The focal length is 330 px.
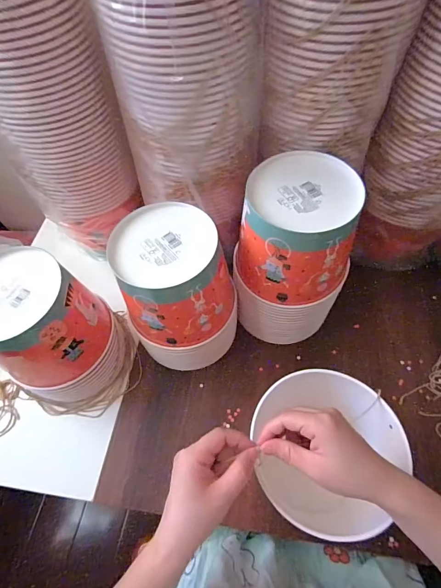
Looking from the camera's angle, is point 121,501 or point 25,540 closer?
point 121,501

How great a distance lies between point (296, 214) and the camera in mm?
364

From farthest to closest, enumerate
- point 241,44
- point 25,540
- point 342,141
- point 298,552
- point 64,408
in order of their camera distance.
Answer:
point 25,540 > point 64,408 > point 298,552 > point 342,141 > point 241,44

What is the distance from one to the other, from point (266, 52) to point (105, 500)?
0.574 meters

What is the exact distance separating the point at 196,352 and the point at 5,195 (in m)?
0.897

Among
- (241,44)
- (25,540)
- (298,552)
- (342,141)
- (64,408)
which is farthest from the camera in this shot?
(25,540)

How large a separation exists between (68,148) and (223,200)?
0.223 meters

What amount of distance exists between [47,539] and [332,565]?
1.596 feet

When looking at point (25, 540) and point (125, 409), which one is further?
point (25, 540)

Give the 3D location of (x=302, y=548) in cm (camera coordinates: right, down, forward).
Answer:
(11.2, 34.6, 44.8)

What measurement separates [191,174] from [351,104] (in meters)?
0.197

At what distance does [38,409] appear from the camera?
1.679ft

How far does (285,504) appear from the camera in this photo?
1.422 feet

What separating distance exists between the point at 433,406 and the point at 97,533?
0.646 m

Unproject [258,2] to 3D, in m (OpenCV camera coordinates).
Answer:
(0.035, -0.269, 0.304)

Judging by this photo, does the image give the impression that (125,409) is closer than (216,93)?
No

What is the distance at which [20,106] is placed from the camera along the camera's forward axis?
39.8cm

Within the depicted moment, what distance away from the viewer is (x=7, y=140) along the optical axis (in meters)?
0.437

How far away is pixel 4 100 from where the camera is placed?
0.390 meters

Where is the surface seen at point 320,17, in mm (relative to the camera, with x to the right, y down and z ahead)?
(91, -250, 299)

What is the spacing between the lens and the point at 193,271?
1.197 feet

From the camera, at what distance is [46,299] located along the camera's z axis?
0.381 meters

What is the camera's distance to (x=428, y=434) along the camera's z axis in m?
0.477
